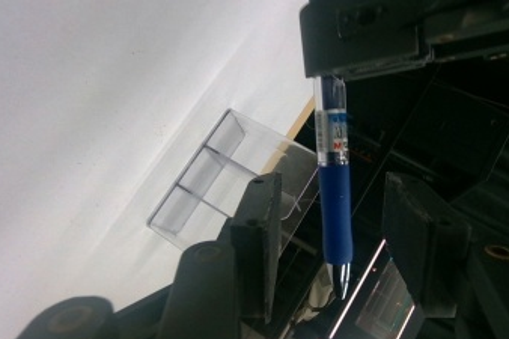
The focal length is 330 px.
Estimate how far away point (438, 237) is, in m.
0.07
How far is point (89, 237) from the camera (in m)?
0.22
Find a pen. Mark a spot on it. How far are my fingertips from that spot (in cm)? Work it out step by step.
Where the fingertips would meet: pixel (329, 199), depth ≈ 11.2 cm
Pen: pixel (332, 139), depth ≈ 12.0 cm
Forward = object depth - fingertip depth = 12.0 - 11.2 = 0.8 cm
Right of the fingertips ≈ 0.2 cm
Down from the fingertips ≈ -2.2 cm
Total distance = √(forward² + right² + down²) = √(0.8² + 0.2² + (-2.2)²) = 2.3 cm
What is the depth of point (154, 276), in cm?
33.1
